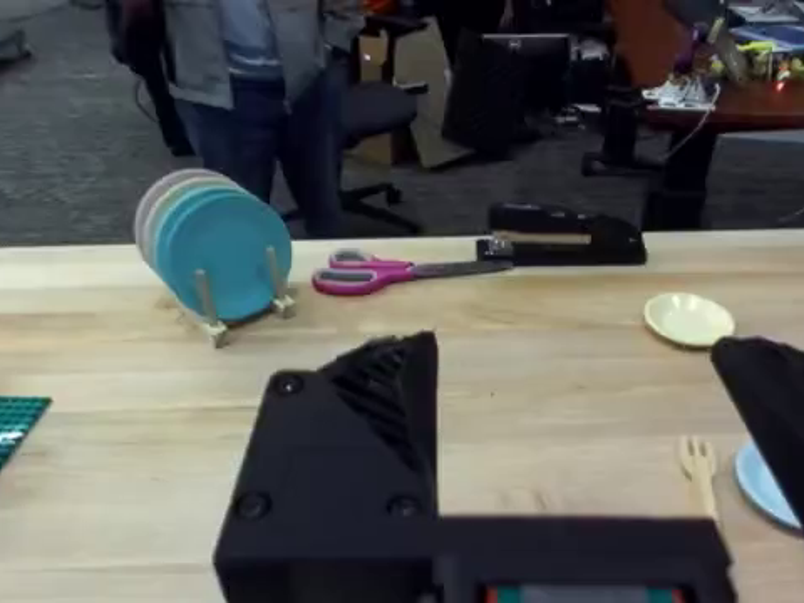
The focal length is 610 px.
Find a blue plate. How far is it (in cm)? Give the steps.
Position in the image: (754, 476)
Edge pixels: (739, 452), (782, 523)
Size in the image = sqrt((782 - 739)^2 + (523 - 452)^2) = 83 px
Real size ≈ 5.5 cm
Depth = focal length * real size / size in the image = 610 * 5.5 / 83 = 40.4 cm
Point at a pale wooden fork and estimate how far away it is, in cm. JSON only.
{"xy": [699, 461], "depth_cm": 44.5}
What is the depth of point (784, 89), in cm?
151.5
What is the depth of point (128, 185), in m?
2.829
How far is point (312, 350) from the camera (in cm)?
54.9
